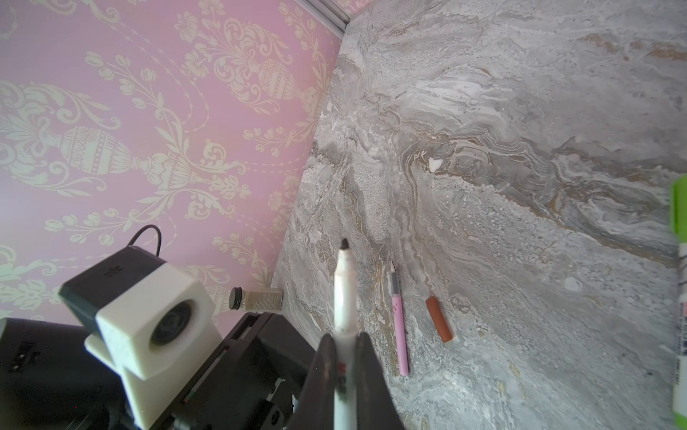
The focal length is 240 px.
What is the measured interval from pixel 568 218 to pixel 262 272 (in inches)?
26.28

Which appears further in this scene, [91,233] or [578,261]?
[91,233]

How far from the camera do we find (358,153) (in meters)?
0.453

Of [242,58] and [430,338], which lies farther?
[242,58]

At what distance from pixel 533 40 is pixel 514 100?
0.198 feet

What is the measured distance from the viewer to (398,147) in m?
0.373

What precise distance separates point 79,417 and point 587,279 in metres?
0.349

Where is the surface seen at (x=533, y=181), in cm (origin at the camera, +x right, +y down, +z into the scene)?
(17.8, -2.5, 22.5)

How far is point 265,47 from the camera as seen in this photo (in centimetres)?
57.9

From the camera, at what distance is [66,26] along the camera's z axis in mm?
406

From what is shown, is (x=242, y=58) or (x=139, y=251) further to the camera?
(x=242, y=58)

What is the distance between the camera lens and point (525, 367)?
0.661 ft

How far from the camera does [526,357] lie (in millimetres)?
203

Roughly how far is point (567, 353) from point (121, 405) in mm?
318

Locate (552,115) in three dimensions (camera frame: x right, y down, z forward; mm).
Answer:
(195, -83, 224)

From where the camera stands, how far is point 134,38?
454mm

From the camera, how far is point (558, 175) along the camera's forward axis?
0.212m

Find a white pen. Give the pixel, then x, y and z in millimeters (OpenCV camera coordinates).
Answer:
[343, 298], at (0, 30, 90)
